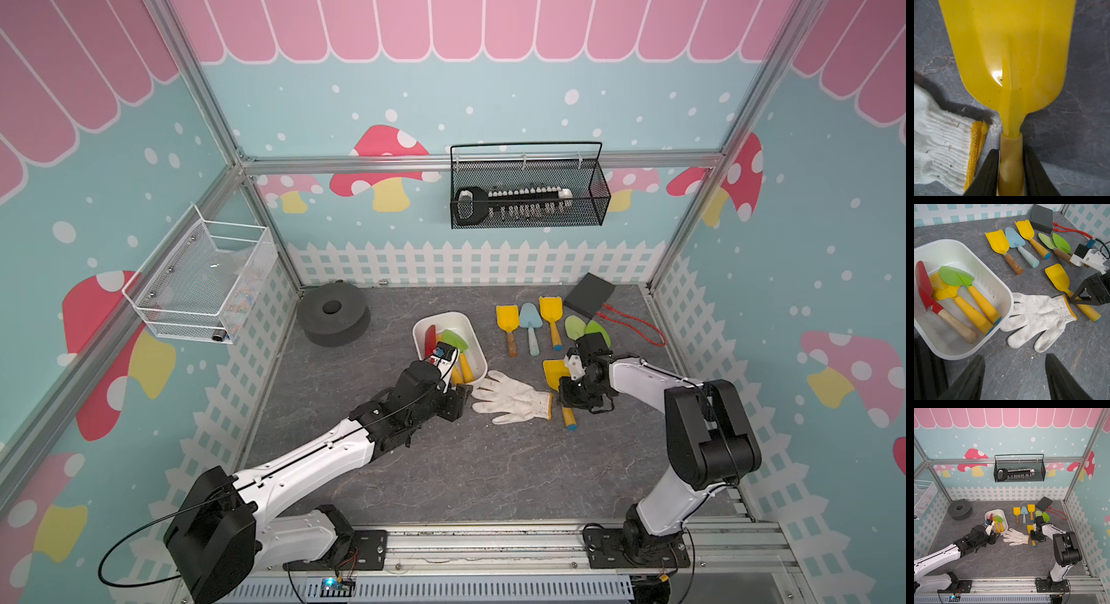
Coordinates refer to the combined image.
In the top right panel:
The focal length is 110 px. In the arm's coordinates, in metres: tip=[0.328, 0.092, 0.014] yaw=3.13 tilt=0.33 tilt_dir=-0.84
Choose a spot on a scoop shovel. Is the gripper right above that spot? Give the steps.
Scoop shovel: pixel (1009, 51)
Spot straight below the gripper: (1012, 157)
Error right in the picture: about -0.001 m
Error up in the picture: about 0.081 m
Picture right, in the arm's axes = (cos(yaw), sin(yaw)) = (cos(3.13), sin(3.13)) = (-1.000, 0.012)
Picture up, in the arm's axes = (-sin(yaw), cos(yaw)) = (-0.012, -1.000)
Move = error right * picture right + error up * picture up = -0.001 * (-1.000, 0.012) + 0.081 * (-0.012, -1.000) = (0.000, -0.081) m
Goal = tip + move = (0.328, 0.092) + (0.000, -0.081) = (0.328, 0.011) m
Distance to move = sqrt(0.000^2 + (-0.081)^2) = 0.081 m
Lined up (within 0.02 m)? 0.081 >= 0.02, so no
